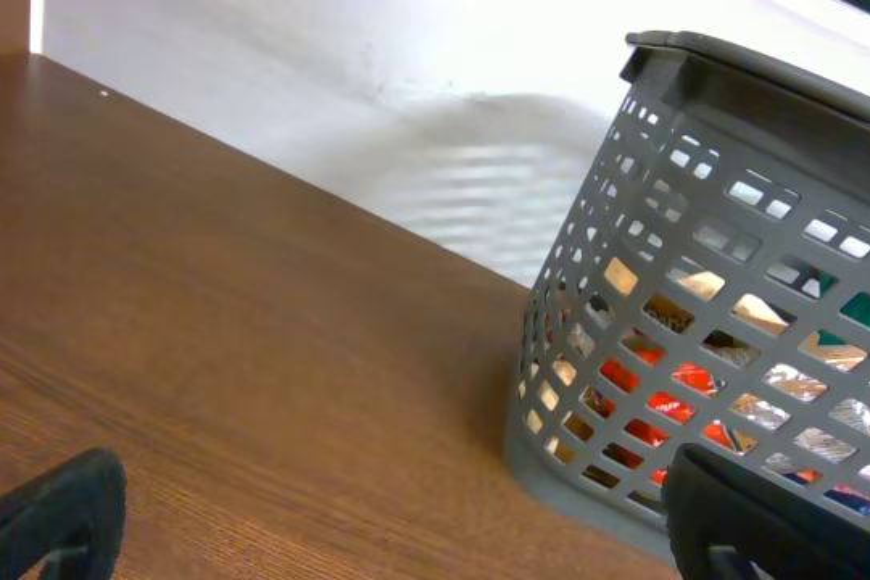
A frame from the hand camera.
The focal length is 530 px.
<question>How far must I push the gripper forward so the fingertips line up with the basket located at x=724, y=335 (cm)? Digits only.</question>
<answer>15.4</answer>
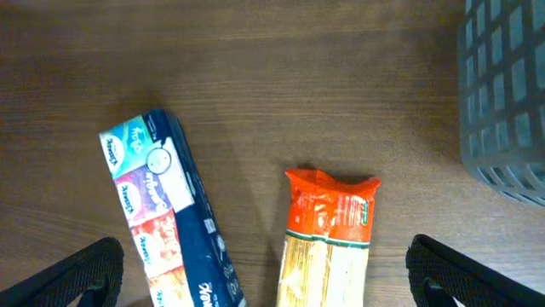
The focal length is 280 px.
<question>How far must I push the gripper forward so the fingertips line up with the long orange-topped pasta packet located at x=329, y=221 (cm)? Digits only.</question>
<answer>14.1</answer>
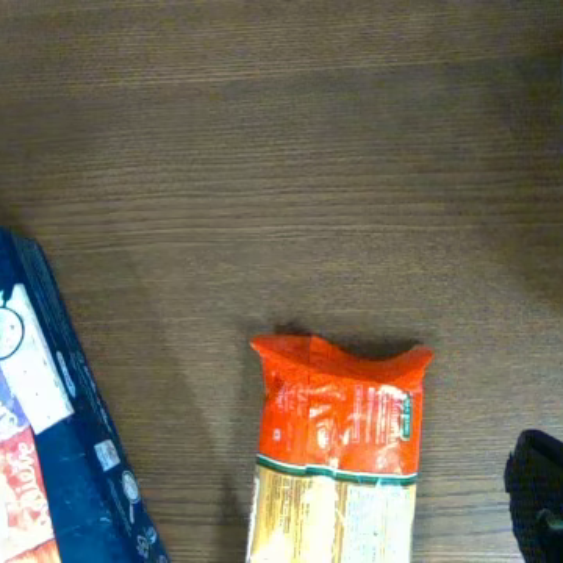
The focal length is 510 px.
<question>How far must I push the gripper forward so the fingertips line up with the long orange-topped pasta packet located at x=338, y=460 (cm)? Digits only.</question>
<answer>11.7</answer>
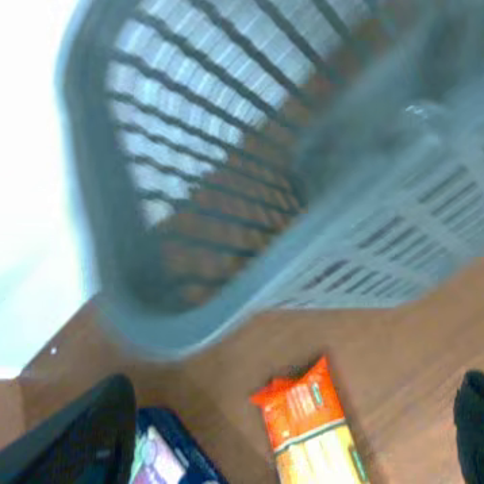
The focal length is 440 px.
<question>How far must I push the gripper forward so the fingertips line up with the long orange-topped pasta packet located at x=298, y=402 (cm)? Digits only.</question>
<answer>23.7</answer>
